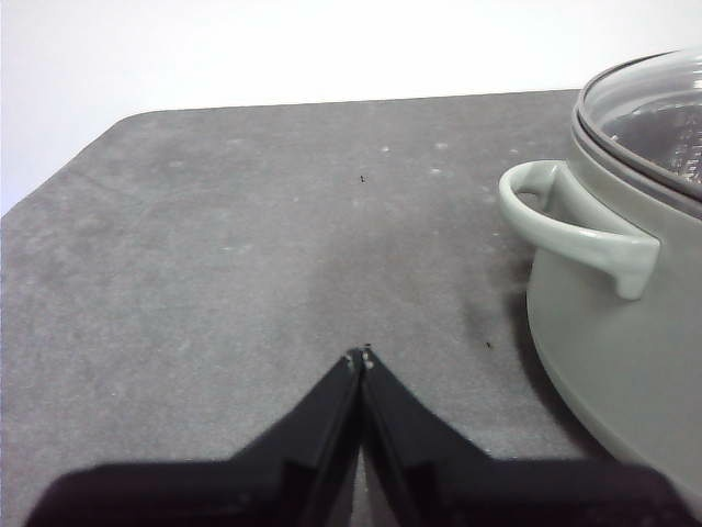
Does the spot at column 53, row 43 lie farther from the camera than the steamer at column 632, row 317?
yes
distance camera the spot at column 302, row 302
Somewhere near 33.9 centimeters.
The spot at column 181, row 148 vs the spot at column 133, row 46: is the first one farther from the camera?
no
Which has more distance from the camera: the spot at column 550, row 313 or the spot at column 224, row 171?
The spot at column 224, row 171 is the farther one.
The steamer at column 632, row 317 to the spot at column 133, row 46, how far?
Around 73.2 centimeters.
